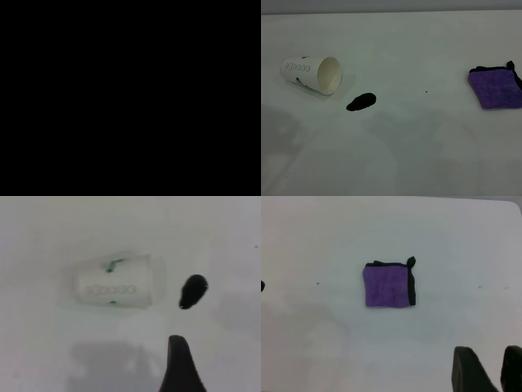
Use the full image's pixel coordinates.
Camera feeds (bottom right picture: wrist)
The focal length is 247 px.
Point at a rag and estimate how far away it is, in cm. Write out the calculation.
Pixel: (388, 285)
Edge pixels: (364, 286), (414, 281)
Span in pixels = sqrt((414 - 364)**2 + (286 - 281)**2) = 50 px
Real span ~ 11.7 cm
Depth = focal length * real span / span in pixels = 247 * 11.7 / 50 = 57.8 cm
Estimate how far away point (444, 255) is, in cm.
62.7
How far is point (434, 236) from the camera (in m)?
0.66
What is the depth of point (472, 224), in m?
0.69
